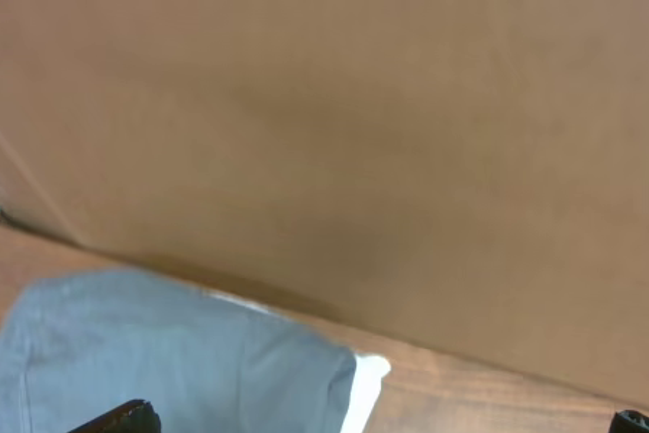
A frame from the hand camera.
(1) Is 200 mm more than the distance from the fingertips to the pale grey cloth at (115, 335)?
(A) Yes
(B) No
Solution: (B)
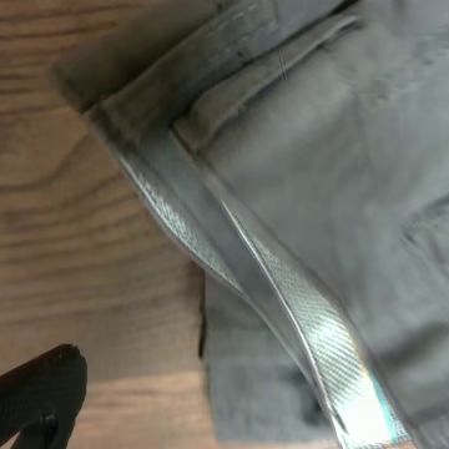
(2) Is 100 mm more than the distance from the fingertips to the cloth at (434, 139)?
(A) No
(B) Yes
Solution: (A)
